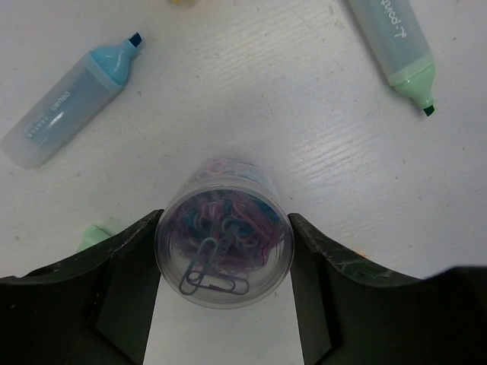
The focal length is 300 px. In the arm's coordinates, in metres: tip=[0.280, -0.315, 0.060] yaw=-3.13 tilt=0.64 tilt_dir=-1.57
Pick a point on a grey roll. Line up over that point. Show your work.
Grey roll: at (222, 255)
Spot straight below the gripper: (227, 218)
Offset right in the image ≈ -0.001 m
Offset up in the image ≈ -0.012 m
Image right, in the arm's axes = (cos(yaw), sin(yaw)) = (cos(-3.13), sin(-3.13)) = (-1.000, -0.012)
Image up, in the arm's axes = (-sin(yaw), cos(yaw)) = (0.012, -1.000)
Move = offset right × image right + offset up × image up = -0.001 × (-1.000, -0.012) + (-0.012) × (0.012, -1.000) = (0.001, 0.012) m
Goal = tip + move = (0.280, -0.315) + (0.001, 0.012) = (0.281, -0.303) m
Distance to move = √(0.001² + 0.012²) = 0.012 m
Lined up to begin with (within 0.02 m)? 0.012 < 0.02, so yes
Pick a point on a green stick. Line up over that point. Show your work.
Green stick: at (396, 49)
Spot straight below the gripper: (227, 218)
Offset right in the image ≈ 0.086 m
Offset up in the image ≈ 0.083 m
Image right, in the arm's axes = (cos(yaw), sin(yaw)) = (cos(-3.13), sin(-3.13)) = (-1.000, -0.012)
Image up, in the arm's axes = (-sin(yaw), cos(yaw)) = (0.012, -1.000)
Move = offset right × image right + offset up × image up = 0.086 × (-1.000, -0.012) + 0.083 × (0.012, -1.000) = (-0.085, -0.084) m
Goal = tip + move = (0.280, -0.315) + (-0.085, -0.084) = (0.195, -0.399) m
Distance to move = √((-0.085)² + (-0.084)²) = 0.120 m
Lined up to begin with (within 0.02 m)? 0.120 ≥ 0.02, so no
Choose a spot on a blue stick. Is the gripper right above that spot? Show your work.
Blue stick: at (69, 106)
Spot straight below the gripper: (227, 218)
Offset right in the image ≈ -0.086 m
Offset up in the image ≈ 0.054 m
Image right, in the arm's axes = (cos(yaw), sin(yaw)) = (cos(-3.13), sin(-3.13)) = (-1.000, -0.012)
Image up, in the arm's axes = (-sin(yaw), cos(yaw)) = (0.012, -1.000)
Move = offset right × image right + offset up × image up = -0.086 × (-1.000, -0.012) + 0.054 × (0.012, -1.000) = (0.087, -0.053) m
Goal = tip + move = (0.280, -0.315) + (0.087, -0.053) = (0.367, -0.368) m
Distance to move = √(0.087² + (-0.053)²) = 0.102 m
Lined up (within 0.02 m)? 0.102 ≥ 0.02, so no
